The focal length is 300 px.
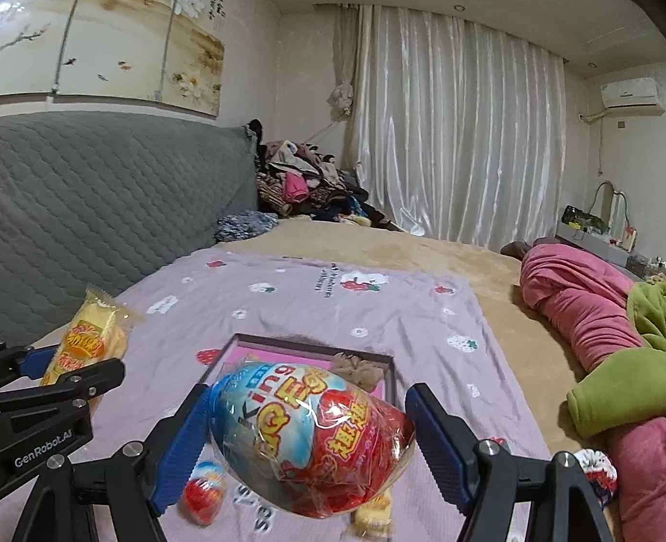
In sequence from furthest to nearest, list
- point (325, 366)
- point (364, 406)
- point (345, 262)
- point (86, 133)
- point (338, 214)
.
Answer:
point (338, 214) → point (345, 262) → point (86, 133) → point (325, 366) → point (364, 406)

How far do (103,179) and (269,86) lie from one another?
2204 mm

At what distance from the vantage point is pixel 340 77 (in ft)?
7.862

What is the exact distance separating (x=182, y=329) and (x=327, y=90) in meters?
2.661

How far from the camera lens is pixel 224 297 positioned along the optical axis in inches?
28.02

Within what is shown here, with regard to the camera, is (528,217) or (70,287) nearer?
(70,287)

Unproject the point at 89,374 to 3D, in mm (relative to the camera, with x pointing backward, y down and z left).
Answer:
(-110, 51, 129)

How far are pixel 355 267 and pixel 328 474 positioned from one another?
93.7cm

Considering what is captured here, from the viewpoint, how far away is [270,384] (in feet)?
0.277

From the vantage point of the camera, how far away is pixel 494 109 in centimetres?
218.5

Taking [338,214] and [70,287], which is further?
[338,214]

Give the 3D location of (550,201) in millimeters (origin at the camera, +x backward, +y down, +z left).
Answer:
(-2407, -789, -2252)

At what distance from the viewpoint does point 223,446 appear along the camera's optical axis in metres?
0.078

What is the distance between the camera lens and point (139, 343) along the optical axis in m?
0.500

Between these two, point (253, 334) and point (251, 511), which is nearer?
point (251, 511)

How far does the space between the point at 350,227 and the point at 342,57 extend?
192.1 cm

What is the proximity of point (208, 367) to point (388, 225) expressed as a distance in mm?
2060

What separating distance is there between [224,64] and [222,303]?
5.839 feet

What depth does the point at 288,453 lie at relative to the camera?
70mm

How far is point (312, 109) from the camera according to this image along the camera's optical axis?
2527 mm

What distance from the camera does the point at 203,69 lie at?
133.5 cm

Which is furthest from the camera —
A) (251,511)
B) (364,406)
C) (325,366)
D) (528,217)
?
(528,217)

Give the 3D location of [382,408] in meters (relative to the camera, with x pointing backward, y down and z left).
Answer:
(-0.093, 0.046, -0.018)
